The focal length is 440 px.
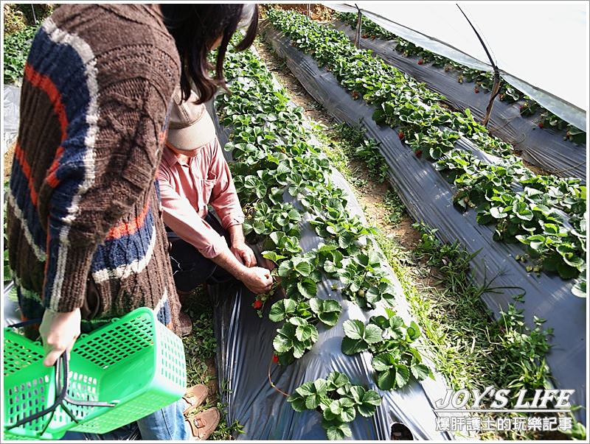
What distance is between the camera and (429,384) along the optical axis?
204 centimetres

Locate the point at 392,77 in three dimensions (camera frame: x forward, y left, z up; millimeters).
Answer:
(5516, -1224, 1811)

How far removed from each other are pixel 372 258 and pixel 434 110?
2673 mm

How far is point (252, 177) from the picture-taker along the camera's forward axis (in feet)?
9.95

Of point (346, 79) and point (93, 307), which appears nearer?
point (93, 307)

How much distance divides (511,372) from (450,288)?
2.44 ft

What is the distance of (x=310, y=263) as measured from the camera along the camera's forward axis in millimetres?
2381

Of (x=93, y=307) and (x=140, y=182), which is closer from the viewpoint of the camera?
(x=140, y=182)

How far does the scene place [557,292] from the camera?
2.46 meters

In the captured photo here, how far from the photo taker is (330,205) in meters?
2.88

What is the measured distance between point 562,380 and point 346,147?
3243 mm

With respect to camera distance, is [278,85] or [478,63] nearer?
[478,63]

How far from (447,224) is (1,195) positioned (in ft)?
9.46

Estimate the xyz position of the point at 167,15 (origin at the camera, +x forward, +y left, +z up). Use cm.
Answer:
(107, 31, 50)

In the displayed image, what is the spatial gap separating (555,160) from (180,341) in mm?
4432

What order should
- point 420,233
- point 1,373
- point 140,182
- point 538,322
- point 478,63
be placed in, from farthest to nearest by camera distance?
point 478,63 → point 420,233 → point 538,322 → point 1,373 → point 140,182

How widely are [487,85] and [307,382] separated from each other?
502 centimetres

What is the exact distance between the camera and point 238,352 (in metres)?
2.40

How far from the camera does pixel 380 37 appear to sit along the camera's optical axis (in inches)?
336

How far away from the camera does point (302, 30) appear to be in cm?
849

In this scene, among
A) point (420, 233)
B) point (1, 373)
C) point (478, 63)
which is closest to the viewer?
point (1, 373)

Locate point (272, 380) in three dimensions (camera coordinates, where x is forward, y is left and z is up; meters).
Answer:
(2.18, 0.11, -0.79)

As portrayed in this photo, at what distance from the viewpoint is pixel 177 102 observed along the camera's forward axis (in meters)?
1.60
